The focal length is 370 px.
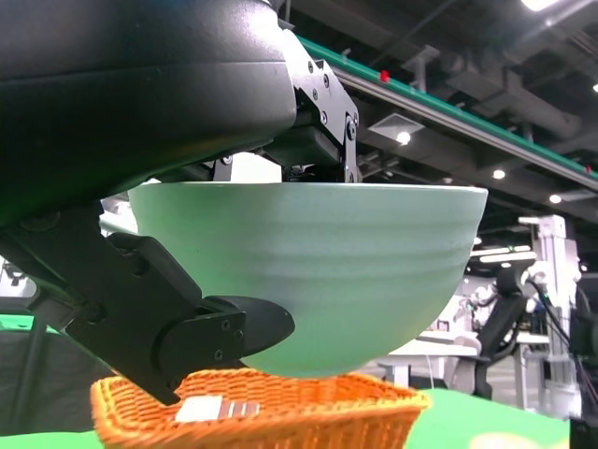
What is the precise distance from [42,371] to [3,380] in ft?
0.19

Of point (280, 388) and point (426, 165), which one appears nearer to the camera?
point (280, 388)

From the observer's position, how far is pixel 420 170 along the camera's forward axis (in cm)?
581.7

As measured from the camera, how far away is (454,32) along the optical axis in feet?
11.96

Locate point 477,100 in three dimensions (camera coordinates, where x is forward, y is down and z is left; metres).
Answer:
(4.082, -1.407, -1.948)

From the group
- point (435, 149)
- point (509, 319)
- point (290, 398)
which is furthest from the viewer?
point (435, 149)

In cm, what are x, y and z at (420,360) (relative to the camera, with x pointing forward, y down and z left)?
(131.1, 48.6, -41.5)

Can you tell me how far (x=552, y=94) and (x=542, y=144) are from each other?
0.83 metres

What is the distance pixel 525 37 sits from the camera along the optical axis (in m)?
3.29

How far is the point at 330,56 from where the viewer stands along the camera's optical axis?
336.9 cm

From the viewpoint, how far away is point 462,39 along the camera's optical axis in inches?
146.34

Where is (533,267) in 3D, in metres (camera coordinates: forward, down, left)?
(2.037, 0.239, -1.290)

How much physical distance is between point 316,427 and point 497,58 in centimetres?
415.2

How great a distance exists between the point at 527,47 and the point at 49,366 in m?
4.20

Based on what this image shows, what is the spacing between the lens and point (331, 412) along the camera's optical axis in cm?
29.1

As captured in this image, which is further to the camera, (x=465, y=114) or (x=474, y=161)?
(x=474, y=161)

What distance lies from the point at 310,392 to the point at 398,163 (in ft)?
18.24

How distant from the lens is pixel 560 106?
4415 millimetres

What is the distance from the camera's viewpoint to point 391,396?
418 millimetres

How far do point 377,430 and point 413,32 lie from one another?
13.452 ft

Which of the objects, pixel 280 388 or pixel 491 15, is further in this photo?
pixel 491 15

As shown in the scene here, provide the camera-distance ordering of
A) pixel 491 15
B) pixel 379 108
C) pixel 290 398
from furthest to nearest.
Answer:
pixel 379 108 → pixel 491 15 → pixel 290 398

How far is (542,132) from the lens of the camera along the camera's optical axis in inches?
186.64
